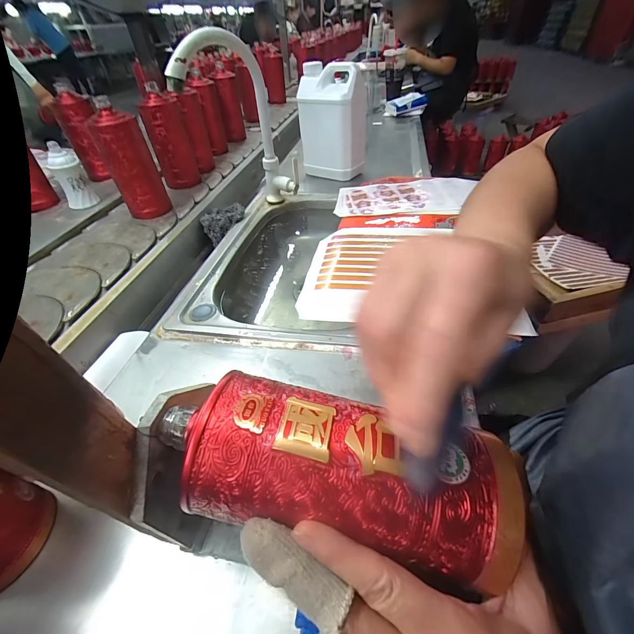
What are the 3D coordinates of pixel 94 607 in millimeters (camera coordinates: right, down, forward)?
(-245, 320, 339)

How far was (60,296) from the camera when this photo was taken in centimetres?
46.8

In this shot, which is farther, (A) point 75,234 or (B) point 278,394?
(A) point 75,234

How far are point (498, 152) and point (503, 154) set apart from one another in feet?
0.13

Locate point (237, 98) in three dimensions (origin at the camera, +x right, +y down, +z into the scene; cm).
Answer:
(-27.9, -76.6, 108.0)

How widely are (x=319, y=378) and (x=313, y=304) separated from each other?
0.389ft

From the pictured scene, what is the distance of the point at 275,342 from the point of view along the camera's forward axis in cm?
40.4

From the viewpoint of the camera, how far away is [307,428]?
0.17m

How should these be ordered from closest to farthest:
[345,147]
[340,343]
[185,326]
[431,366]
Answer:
[431,366] → [340,343] → [185,326] → [345,147]

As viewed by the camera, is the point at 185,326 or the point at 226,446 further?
the point at 185,326

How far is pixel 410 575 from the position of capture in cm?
14.7

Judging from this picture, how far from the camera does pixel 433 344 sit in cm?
12.5

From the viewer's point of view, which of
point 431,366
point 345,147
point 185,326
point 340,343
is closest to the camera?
point 431,366

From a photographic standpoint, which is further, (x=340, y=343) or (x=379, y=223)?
(x=379, y=223)

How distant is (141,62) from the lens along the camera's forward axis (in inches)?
32.92

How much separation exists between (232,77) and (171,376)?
3.444 feet

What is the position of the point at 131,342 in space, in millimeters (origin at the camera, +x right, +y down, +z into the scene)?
(-262, 36, 435)

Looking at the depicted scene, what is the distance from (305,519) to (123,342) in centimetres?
39.2

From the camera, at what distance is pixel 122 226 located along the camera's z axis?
2.025 ft

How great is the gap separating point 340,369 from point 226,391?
0.673 ft

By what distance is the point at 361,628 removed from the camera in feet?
0.44

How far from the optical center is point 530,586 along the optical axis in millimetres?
156

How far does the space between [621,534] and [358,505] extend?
12.2 centimetres
